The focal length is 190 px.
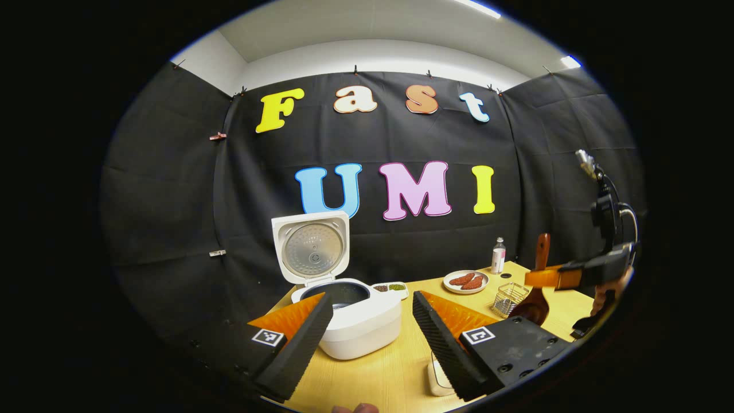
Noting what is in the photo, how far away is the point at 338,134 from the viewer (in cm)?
88.0

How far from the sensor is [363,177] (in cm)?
88.5

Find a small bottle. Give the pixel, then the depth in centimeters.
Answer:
(499, 256), 66.9 centimeters

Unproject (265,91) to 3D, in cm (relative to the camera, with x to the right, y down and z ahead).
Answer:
(-67.2, -88.7, 82.7)

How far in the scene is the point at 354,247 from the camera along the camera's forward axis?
0.887 metres

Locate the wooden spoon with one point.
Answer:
(535, 304)

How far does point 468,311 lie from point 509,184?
1.163 meters

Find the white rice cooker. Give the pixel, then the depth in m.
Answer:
(358, 324), 0.289 m

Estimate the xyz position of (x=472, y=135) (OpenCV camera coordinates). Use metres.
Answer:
(0.625, -0.498, 0.876)

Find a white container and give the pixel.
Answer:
(438, 378)

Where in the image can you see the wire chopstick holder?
(509, 297)

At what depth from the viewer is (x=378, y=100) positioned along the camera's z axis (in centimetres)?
87.9

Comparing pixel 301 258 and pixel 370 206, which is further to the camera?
pixel 370 206

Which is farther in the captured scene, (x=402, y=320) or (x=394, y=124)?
(x=394, y=124)

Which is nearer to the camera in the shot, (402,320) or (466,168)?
(402,320)

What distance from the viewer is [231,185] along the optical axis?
0.821 m

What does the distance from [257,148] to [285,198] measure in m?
0.381

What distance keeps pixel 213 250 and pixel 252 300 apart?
0.406 m

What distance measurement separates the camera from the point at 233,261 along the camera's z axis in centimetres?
79.9

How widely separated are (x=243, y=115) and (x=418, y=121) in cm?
107.9

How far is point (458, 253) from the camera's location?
88.4 cm

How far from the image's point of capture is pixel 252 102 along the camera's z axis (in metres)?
0.820
